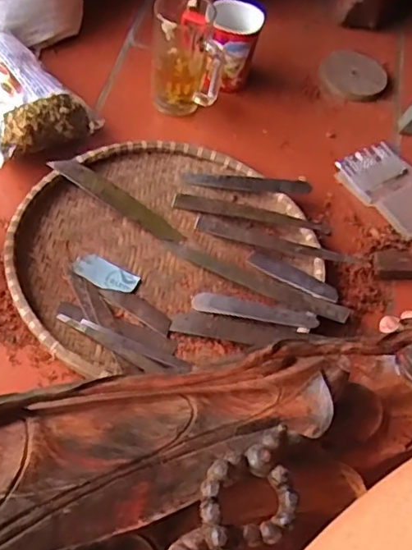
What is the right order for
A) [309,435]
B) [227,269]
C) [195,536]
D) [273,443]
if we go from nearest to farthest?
[195,536] < [273,443] < [309,435] < [227,269]

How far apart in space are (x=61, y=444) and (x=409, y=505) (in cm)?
13.8

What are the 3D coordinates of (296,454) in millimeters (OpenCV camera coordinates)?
(45, 90, 278)

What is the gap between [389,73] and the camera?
90.9 cm

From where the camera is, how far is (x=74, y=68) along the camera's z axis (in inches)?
32.87

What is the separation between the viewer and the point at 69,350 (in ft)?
1.78

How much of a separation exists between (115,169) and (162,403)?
18.90 inches

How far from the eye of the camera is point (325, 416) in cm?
28.4

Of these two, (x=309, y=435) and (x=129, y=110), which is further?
(x=129, y=110)

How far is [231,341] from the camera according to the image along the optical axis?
57.7 cm

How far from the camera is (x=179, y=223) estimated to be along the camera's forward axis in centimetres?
67.1

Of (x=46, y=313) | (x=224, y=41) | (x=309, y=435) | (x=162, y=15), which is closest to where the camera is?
(x=309, y=435)

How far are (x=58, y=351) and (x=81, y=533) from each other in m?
0.33

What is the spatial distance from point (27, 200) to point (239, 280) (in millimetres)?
254

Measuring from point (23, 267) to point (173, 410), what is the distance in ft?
1.20

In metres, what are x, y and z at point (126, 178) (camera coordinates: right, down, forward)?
(-0.099, -0.118, 0.702)

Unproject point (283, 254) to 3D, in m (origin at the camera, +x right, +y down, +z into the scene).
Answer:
(0.088, -0.023, 0.660)

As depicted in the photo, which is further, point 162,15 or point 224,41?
point 224,41

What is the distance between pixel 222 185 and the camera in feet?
2.32

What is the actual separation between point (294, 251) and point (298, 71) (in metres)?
0.41

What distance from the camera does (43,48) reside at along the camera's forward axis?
842 millimetres

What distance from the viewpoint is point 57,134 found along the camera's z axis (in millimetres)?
686

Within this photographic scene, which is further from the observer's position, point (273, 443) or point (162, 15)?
point (162, 15)
